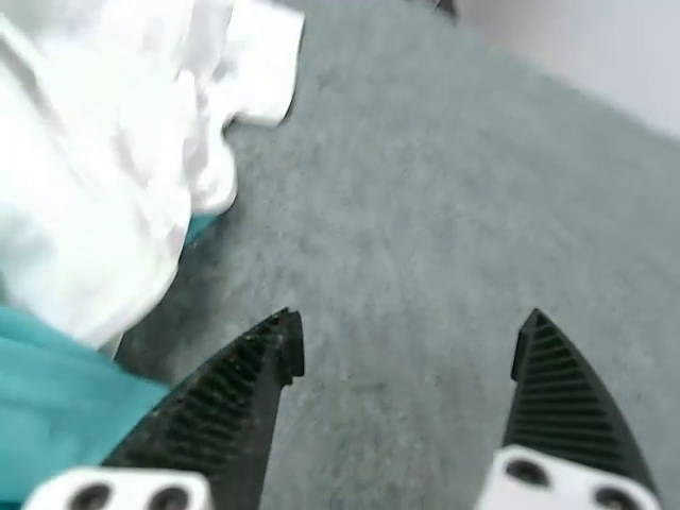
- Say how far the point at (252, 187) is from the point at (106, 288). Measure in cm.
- 9.0cm
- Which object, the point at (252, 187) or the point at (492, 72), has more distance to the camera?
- The point at (492, 72)
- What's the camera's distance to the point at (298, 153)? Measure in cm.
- 27.9cm
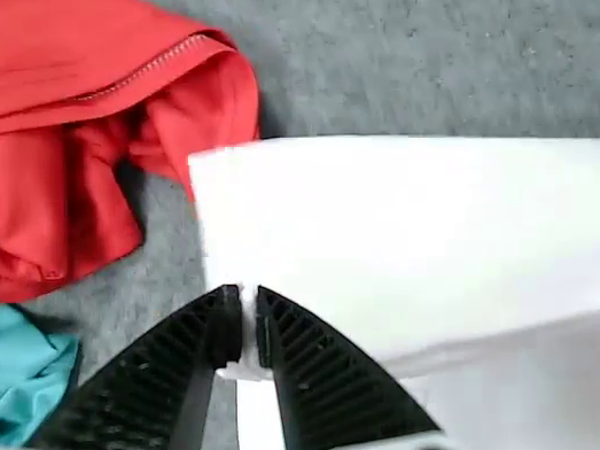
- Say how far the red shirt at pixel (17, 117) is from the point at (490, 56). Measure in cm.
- 21.4cm
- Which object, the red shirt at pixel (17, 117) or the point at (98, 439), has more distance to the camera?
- The red shirt at pixel (17, 117)
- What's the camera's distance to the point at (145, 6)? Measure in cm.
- 24.0cm
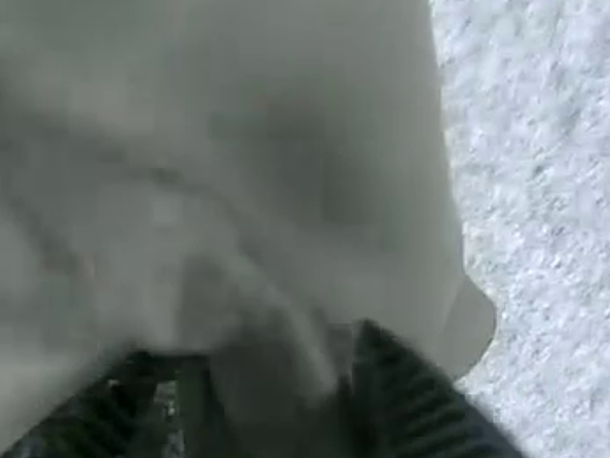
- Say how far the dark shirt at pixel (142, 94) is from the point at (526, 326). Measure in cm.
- 14.2cm
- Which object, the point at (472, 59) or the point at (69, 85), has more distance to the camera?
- The point at (472, 59)
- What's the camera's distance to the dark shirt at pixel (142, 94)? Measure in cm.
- 13.1cm
